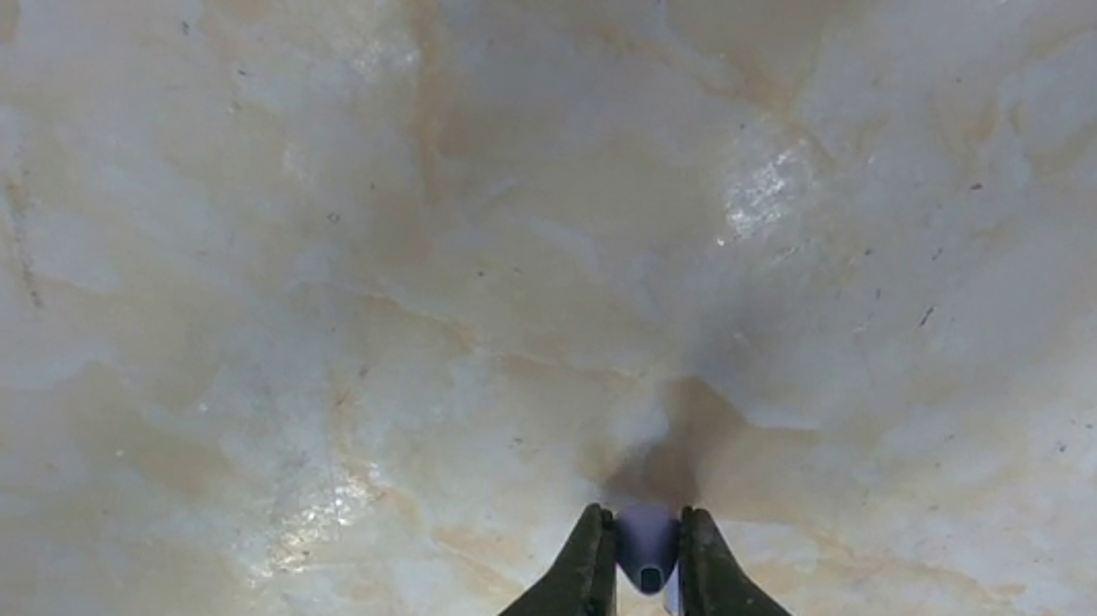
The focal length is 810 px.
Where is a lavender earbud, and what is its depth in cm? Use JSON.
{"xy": [646, 524], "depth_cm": 14.4}
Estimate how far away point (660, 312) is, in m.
0.129
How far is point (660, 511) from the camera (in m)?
0.147
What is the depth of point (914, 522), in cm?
16.3
